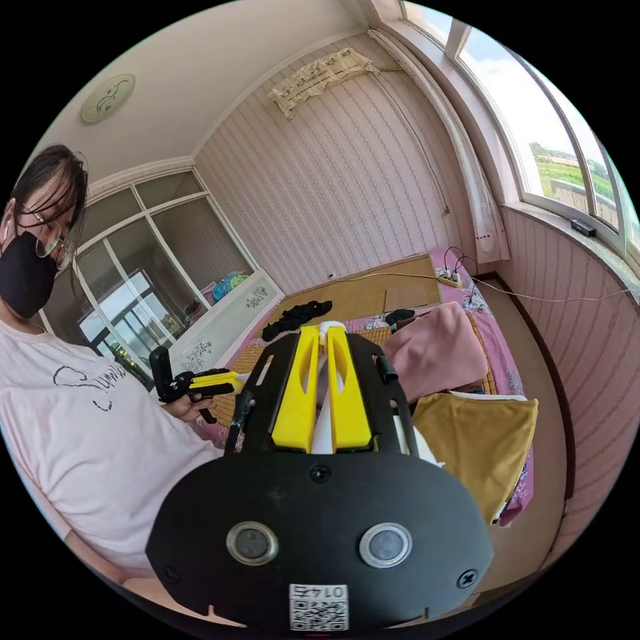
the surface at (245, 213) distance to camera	79.5in
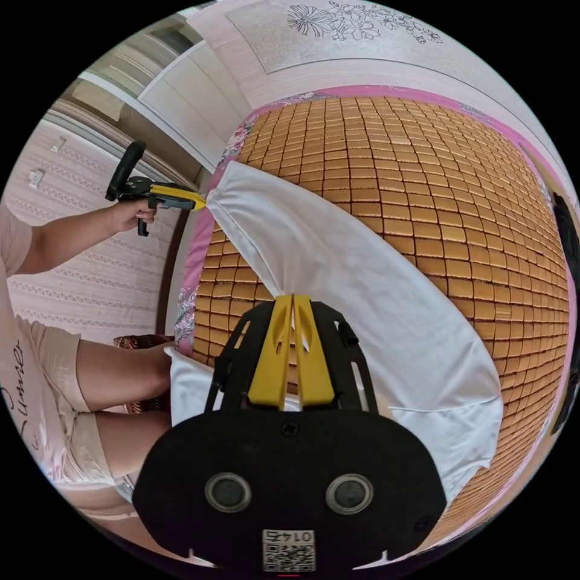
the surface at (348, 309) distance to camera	8.1in
